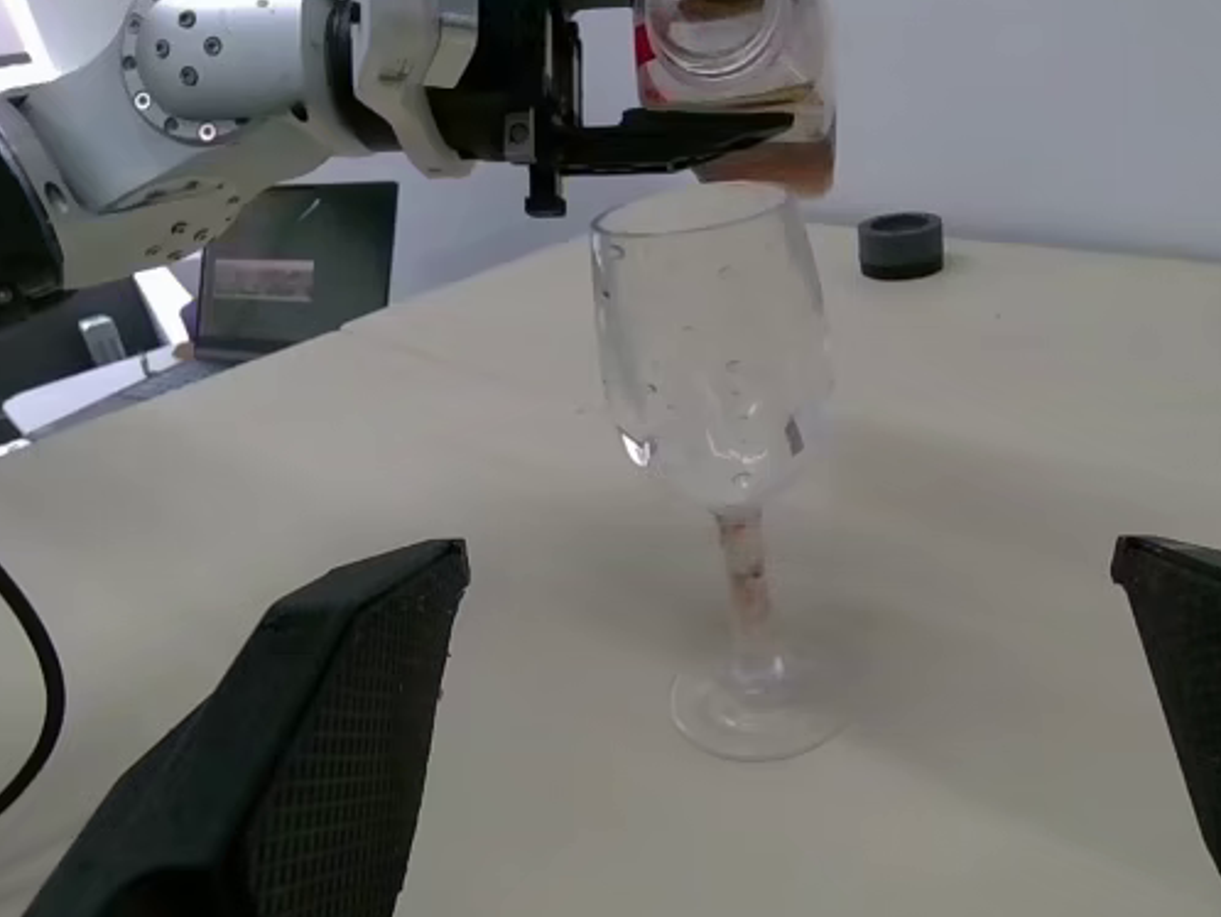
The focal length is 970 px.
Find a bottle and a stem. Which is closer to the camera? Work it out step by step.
Bottle: pixel (731, 18), depth ≈ 27.7 cm
Stem: pixel (758, 650), depth ≈ 33.6 cm
Compare the depths: 27.7 < 33.6
Answer: bottle
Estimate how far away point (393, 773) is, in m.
0.079
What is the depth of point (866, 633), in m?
0.345
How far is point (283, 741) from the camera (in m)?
0.063
